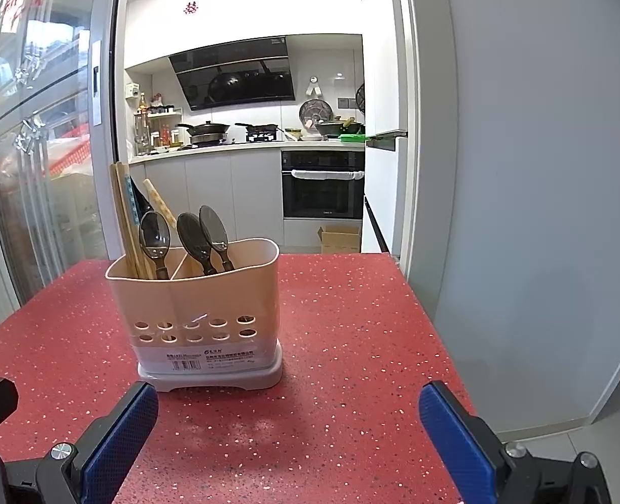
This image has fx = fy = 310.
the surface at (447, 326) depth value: 570 mm
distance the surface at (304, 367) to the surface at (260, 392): 59 mm
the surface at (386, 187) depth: 790 mm
